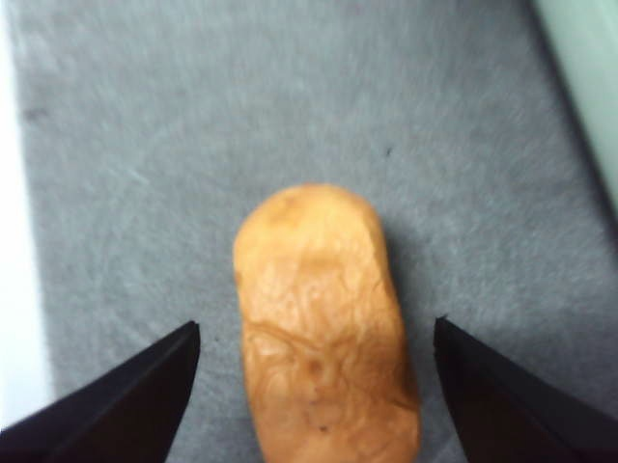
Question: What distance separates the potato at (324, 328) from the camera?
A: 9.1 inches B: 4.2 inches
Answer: B: 4.2 inches

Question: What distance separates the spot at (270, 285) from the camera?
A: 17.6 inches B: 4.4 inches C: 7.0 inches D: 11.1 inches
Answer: B: 4.4 inches

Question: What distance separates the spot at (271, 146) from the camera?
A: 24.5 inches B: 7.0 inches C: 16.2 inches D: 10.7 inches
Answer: B: 7.0 inches

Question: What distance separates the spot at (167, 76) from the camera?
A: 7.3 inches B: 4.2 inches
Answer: A: 7.3 inches

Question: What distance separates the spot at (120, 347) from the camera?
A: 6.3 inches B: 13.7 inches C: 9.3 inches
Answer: A: 6.3 inches

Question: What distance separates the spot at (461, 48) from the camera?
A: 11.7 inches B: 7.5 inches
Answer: B: 7.5 inches

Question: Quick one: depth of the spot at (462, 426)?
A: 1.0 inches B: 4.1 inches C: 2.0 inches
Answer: B: 4.1 inches

